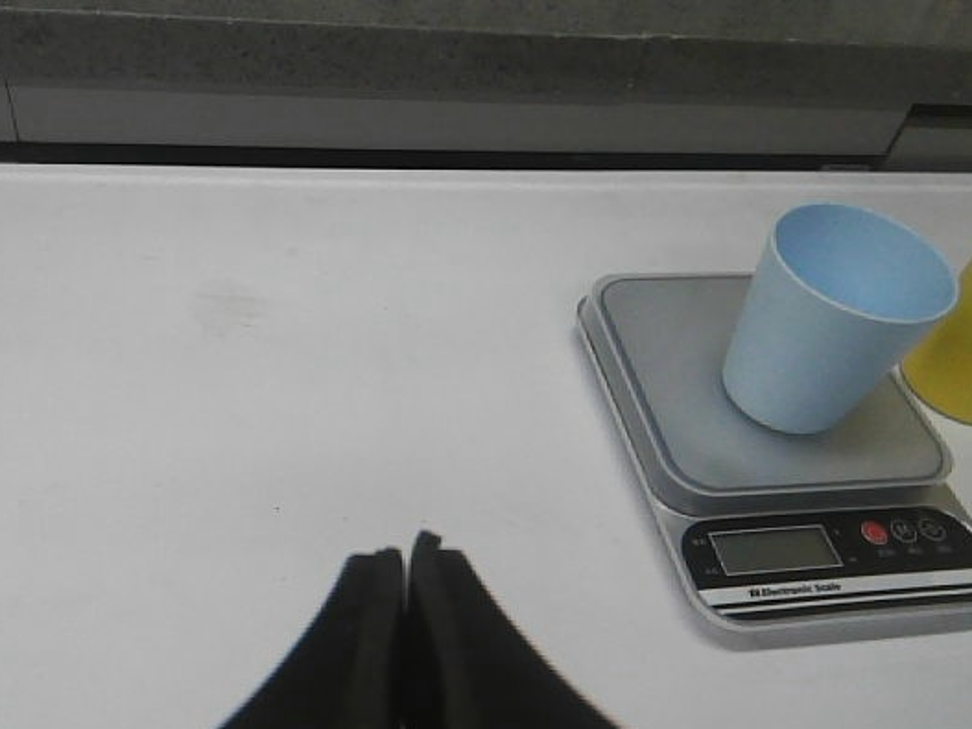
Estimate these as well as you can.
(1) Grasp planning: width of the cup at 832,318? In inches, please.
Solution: My estimate is 3 in.
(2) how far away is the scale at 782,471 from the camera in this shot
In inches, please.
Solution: About 16 in.
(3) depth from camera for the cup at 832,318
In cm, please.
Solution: It's 35 cm away.
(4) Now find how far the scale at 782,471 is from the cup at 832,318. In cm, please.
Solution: They're about 8 cm apart.
